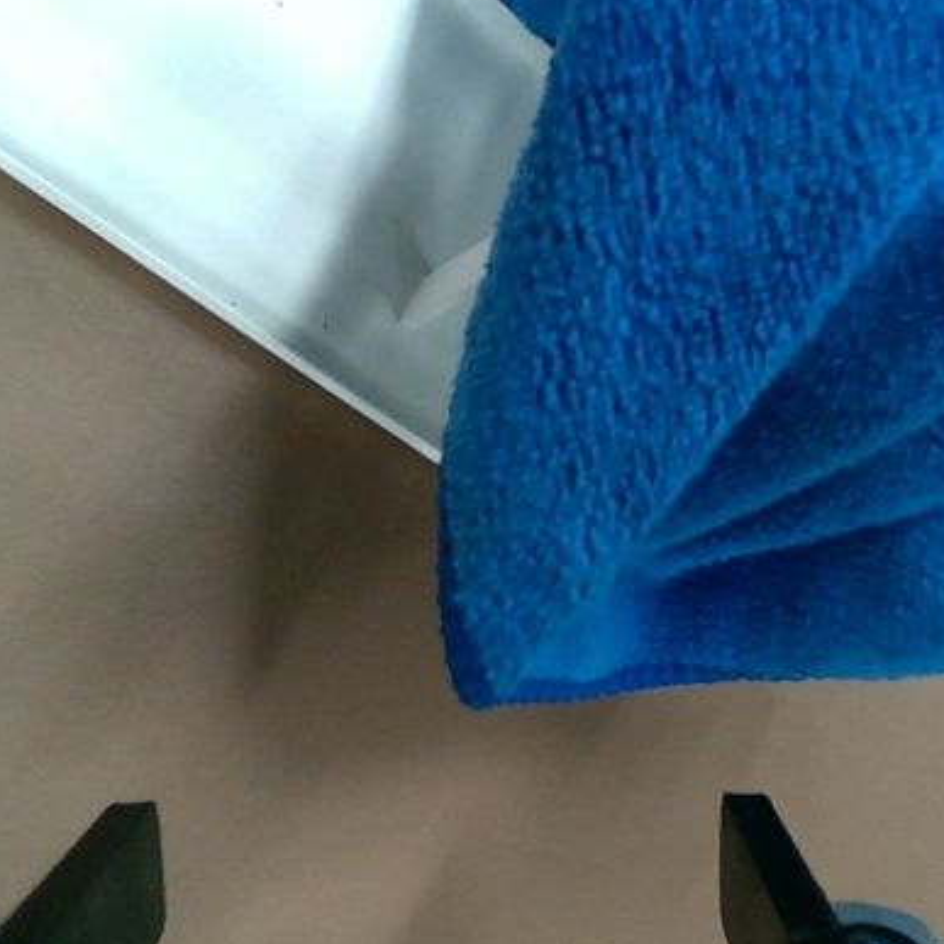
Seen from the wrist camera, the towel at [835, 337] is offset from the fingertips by five centimetres to the right.
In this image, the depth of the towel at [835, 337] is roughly eleven centimetres.
